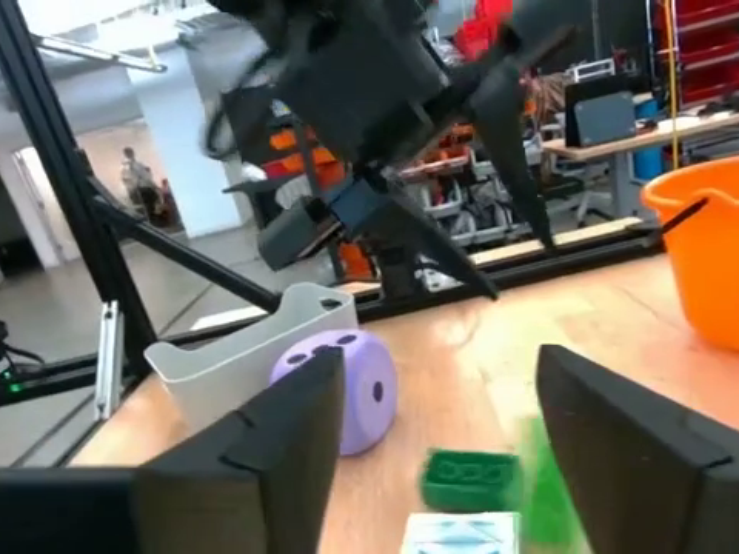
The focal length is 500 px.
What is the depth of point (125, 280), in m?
0.64
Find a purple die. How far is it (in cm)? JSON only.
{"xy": [370, 371], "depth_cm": 39.4}
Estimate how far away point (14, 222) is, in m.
4.83
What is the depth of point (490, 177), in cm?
216.8
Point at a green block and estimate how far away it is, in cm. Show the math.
Location: (470, 479)
Edges: (421, 480), (521, 480)
Size in pixels = 521 - 421 = 100 px
Actual size ≈ 6.3 cm
Distance from the camera = focal length * actual size / size in pixels = 500 * 6.3 / 100 = 31.5 cm
